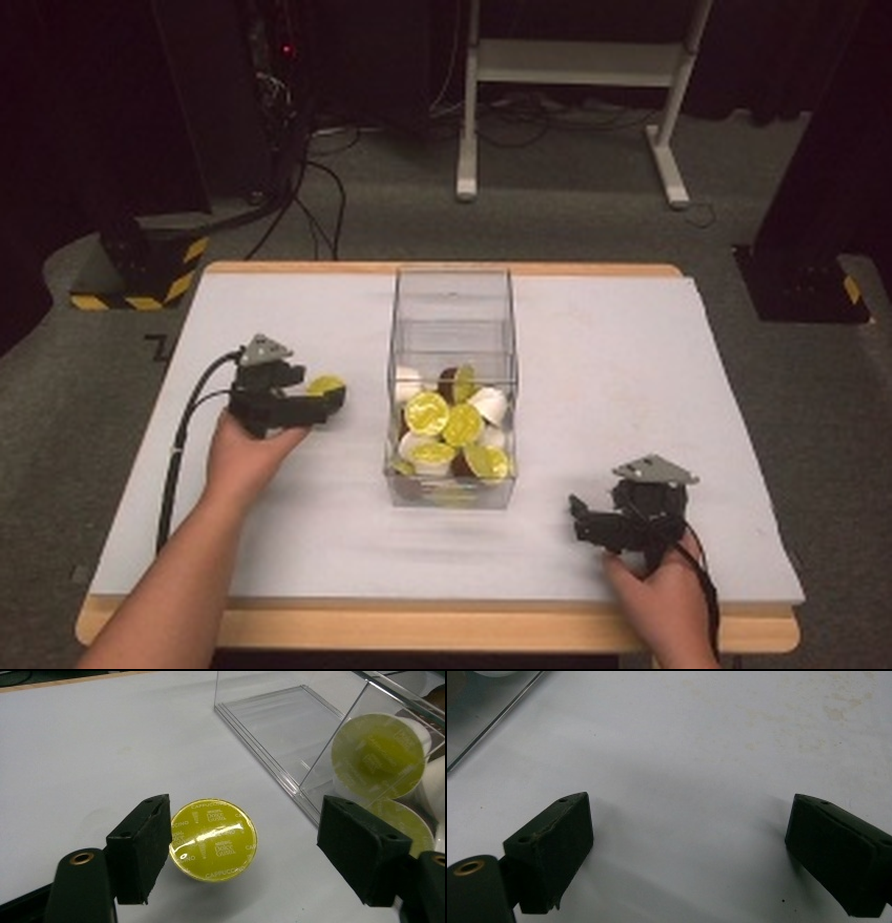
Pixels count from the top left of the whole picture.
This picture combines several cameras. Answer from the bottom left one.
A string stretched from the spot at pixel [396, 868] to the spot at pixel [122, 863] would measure 8.5 centimetres.
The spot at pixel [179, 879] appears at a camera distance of 22.1 centimetres.
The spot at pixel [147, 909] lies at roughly 20.3 centimetres from the camera.
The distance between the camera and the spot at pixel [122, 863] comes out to 6.9 centimetres.
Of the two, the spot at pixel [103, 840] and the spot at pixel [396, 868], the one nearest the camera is the spot at pixel [396, 868].
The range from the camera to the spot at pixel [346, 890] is 24.4 centimetres.
